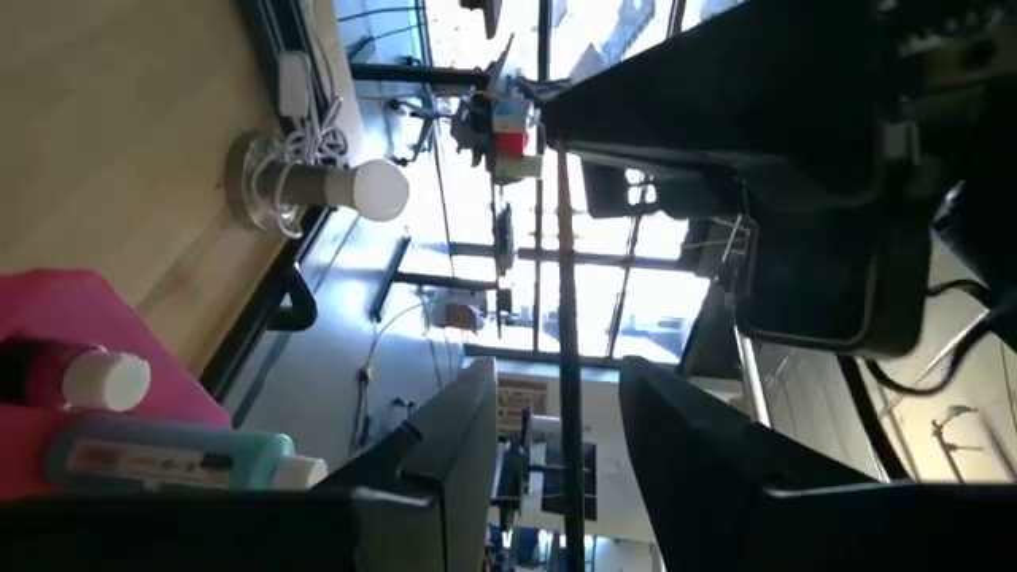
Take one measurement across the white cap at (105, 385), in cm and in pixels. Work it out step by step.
Real size ≈ 2.7 cm
Edges: (102, 409), (110, 351)
Size in pixels = √((110 − 102)² + (409 − 351)²) = 59 px
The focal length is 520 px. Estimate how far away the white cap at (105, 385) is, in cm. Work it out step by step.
Distance = focal length × real size / size in pixels = 520 × 2.7 / 59 = 23.8 cm
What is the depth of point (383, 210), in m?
0.48
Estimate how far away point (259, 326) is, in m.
0.49
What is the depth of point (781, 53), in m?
0.12
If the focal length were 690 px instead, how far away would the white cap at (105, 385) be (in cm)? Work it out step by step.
Distance = focal length × real size / size in pixels = 690 × 2.7 / 59 = 31.6 cm
